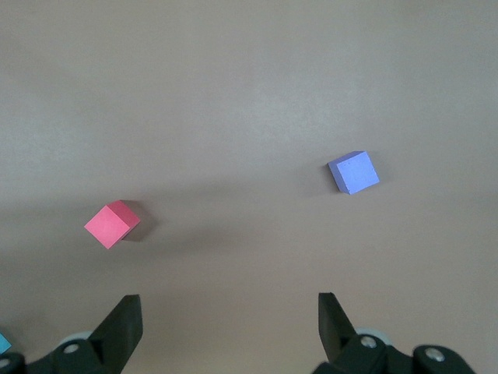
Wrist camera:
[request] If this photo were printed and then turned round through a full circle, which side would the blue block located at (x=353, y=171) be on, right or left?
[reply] right
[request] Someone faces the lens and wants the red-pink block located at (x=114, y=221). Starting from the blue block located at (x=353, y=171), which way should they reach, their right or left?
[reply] right
